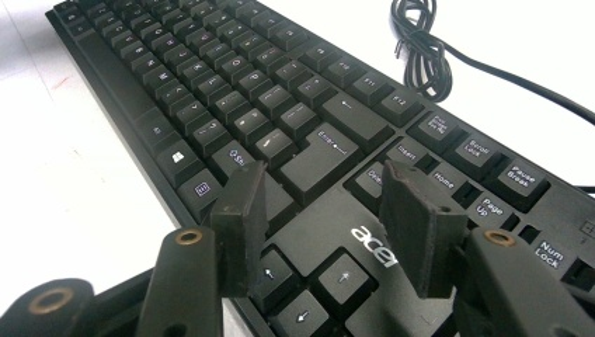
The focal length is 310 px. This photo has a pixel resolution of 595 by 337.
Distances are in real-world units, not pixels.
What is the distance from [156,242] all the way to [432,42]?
18.5cm

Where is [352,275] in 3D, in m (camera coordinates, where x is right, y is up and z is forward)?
(0.020, -0.038, 0.108)

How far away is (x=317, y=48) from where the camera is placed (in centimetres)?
17.8

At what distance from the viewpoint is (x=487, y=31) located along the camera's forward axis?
21.1 cm

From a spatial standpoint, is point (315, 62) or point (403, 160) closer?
point (403, 160)

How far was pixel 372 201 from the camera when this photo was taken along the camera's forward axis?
0.404ft

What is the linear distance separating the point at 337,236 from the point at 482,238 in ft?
0.198

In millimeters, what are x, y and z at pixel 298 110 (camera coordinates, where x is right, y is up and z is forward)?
(1, 29, 151)

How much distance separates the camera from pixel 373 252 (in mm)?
114

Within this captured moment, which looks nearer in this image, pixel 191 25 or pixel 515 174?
pixel 515 174

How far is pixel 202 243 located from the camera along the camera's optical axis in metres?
0.065

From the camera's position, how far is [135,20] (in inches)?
8.73

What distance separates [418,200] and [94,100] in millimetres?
219

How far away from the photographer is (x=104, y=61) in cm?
20.0

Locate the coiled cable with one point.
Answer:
[423, 58]

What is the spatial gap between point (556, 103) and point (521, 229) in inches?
1.87

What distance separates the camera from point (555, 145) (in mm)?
153

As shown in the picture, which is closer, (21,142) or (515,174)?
(515,174)
